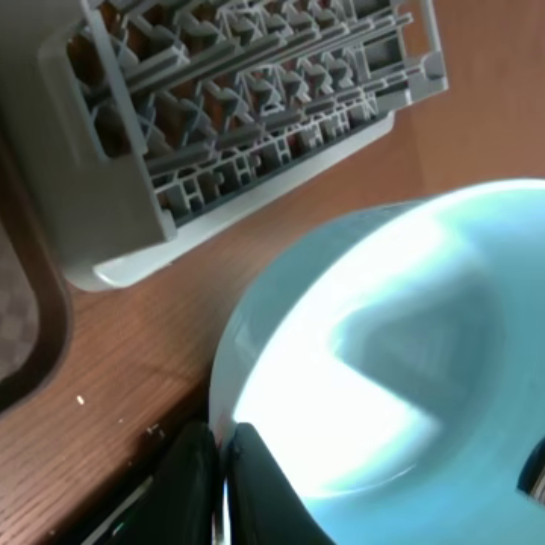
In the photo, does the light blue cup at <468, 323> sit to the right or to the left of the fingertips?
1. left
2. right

2. right

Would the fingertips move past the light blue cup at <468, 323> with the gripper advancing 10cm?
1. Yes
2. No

1. Yes

